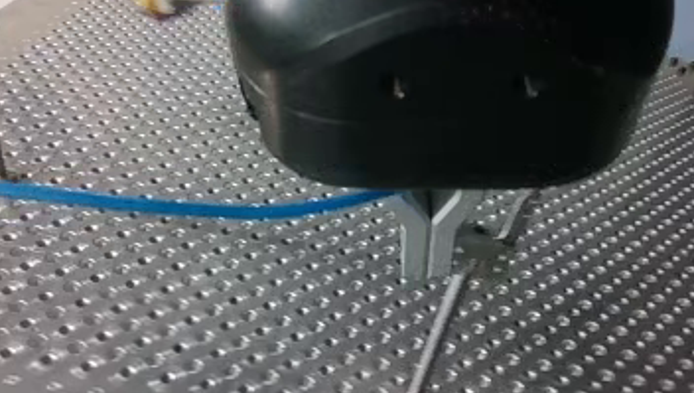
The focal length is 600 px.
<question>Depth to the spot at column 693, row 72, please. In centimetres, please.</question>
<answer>About 80.6 centimeters</answer>
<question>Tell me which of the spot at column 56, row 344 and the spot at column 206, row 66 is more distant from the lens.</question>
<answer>The spot at column 206, row 66</answer>
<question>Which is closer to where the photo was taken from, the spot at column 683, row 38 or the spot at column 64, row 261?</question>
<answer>The spot at column 64, row 261</answer>
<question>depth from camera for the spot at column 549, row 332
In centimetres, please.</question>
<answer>About 38.1 centimeters</answer>
